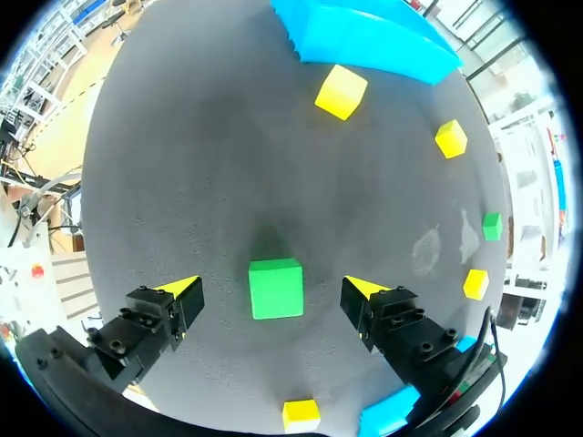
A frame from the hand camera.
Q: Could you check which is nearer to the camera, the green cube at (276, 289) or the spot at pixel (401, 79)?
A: green cube at (276, 289)
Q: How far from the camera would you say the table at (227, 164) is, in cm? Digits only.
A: 12.9
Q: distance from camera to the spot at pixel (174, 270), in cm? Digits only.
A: 12.1
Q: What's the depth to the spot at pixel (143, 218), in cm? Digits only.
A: 12.3
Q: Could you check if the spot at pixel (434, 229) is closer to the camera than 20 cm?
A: yes
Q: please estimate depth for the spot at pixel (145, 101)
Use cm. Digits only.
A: 12.9
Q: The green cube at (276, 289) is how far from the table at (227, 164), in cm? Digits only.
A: 8.9
